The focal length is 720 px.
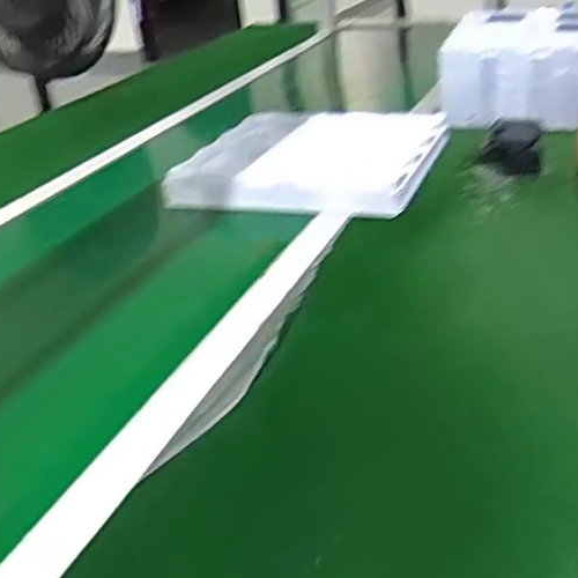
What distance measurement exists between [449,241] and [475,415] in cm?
30.2

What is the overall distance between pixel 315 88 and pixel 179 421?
53.00 inches

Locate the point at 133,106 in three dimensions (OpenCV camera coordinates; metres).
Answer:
(-0.339, -0.399, 1.581)

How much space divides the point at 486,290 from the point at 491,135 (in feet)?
1.074

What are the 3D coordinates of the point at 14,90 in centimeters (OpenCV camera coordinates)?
(-99.7, -72.3, 265.3)

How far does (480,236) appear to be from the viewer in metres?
0.774

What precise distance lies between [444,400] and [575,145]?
0.453 m

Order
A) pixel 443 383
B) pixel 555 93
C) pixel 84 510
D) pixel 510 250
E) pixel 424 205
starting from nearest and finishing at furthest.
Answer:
pixel 84 510 < pixel 443 383 < pixel 510 250 < pixel 424 205 < pixel 555 93

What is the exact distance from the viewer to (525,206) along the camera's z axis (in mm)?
793

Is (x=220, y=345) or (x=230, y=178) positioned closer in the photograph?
(x=220, y=345)

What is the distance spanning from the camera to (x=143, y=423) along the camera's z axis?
55.8cm

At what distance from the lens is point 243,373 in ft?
1.897

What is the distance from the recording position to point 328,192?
2.799 feet

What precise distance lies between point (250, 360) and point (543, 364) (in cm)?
23.1

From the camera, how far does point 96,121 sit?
1.545 metres

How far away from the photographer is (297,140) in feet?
3.255

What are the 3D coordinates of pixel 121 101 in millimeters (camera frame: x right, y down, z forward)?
(-367, -415, 1595)

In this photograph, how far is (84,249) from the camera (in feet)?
2.853

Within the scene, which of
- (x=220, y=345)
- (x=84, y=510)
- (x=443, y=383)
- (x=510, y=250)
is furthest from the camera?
(x=510, y=250)

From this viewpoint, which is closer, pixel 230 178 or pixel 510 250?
pixel 510 250

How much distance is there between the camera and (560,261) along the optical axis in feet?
2.269

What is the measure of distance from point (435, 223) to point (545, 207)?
122mm

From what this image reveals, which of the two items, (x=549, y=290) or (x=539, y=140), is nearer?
(x=549, y=290)
